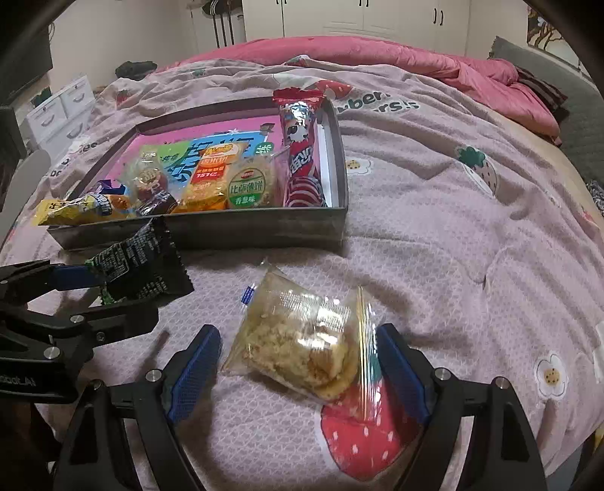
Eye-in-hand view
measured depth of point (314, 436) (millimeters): 82
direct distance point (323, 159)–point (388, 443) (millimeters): 211
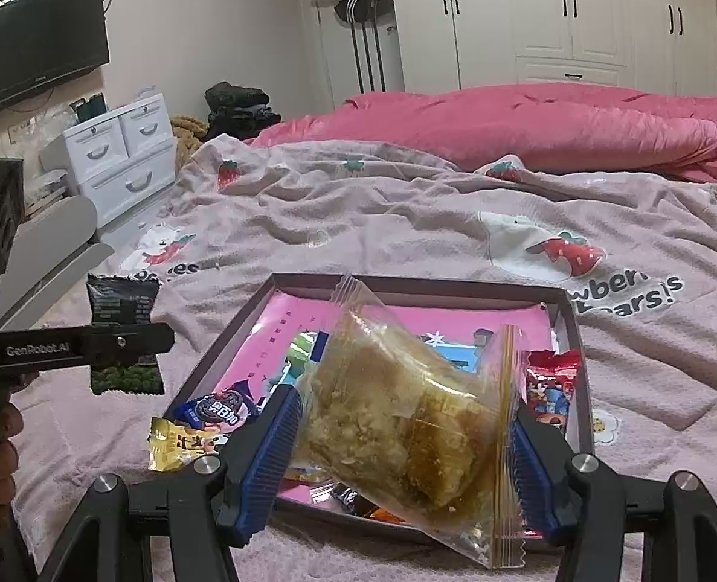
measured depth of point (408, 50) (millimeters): 2194
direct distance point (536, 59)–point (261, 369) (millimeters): 2596
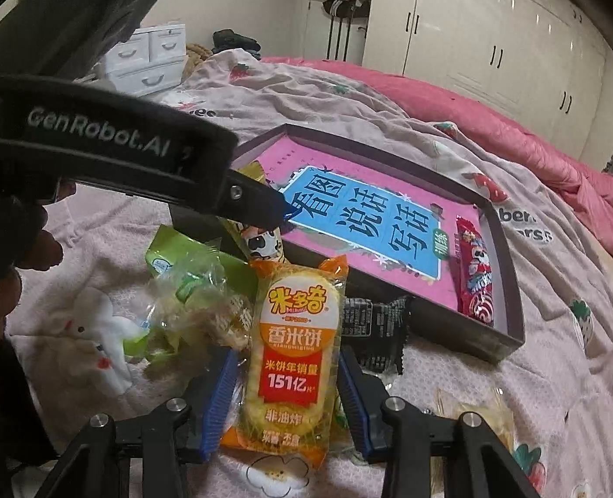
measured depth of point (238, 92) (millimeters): 512
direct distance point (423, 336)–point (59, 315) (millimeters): 274
